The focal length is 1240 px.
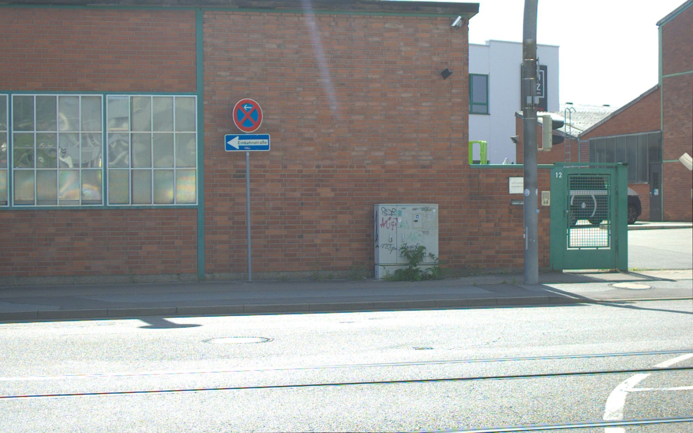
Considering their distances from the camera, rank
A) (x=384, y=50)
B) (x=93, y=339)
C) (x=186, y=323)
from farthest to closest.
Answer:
1. (x=384, y=50)
2. (x=186, y=323)
3. (x=93, y=339)

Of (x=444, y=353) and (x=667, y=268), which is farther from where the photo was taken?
(x=667, y=268)

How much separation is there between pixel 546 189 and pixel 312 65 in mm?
4778

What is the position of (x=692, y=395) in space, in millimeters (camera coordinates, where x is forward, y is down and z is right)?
(9226, 1361, 2596)

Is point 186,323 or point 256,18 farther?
point 256,18

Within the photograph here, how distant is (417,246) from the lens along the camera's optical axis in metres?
22.4

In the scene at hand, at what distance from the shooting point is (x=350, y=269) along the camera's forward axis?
2266cm

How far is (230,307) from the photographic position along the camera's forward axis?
1855 centimetres

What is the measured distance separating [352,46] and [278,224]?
3.50m

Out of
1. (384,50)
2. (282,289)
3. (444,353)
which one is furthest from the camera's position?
(384,50)

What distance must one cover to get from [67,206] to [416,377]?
12.6 meters

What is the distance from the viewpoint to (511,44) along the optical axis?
68.9 m

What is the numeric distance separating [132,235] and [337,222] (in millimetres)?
3694

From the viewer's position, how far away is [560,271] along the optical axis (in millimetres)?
23430

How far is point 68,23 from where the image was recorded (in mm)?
21647

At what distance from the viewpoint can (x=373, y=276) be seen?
2257 centimetres

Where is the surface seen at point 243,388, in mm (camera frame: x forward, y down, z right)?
(9844, 1391, -801)

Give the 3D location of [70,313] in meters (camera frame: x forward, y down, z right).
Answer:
(18.09, 1.47, -4.00)

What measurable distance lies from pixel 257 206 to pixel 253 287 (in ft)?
5.43

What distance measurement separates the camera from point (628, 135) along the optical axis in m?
48.0

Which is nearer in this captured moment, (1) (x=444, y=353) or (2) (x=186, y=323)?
(1) (x=444, y=353)

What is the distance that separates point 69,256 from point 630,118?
3098cm

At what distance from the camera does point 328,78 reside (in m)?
22.5
